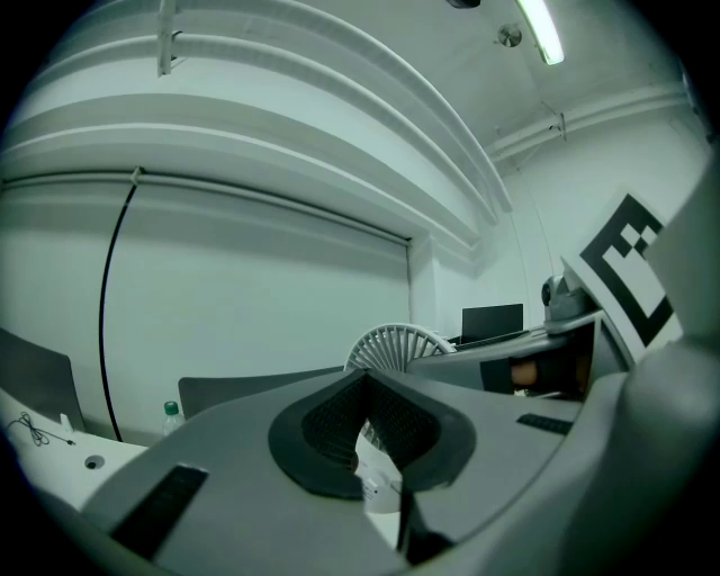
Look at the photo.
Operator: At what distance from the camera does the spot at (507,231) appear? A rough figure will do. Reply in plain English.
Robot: 1477 mm, roughly.
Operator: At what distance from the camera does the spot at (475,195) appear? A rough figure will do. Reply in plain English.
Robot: 1005 mm, roughly.
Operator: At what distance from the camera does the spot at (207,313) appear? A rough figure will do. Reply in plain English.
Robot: 542 mm, roughly.
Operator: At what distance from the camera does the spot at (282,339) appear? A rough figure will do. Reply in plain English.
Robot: 707 mm, roughly.
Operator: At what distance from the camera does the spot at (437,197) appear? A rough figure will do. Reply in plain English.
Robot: 1144 mm, roughly.
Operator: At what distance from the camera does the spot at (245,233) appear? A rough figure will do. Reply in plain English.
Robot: 672 mm, roughly.
